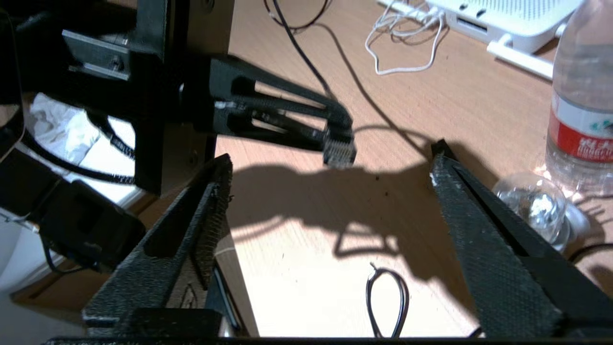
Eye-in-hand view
Is pixel (527,302) further back in the scene than pixel (527,32)? (yes/no)
No.

Tell me if pixel (222,33) is beyond 0.08 m from the camera. (yes/no)
Yes.

How much distance separates the camera from pixel (404,212)?
~0.315 m.

Which is closer: pixel (411,115), pixel (572,65)?
Pixel (572,65).

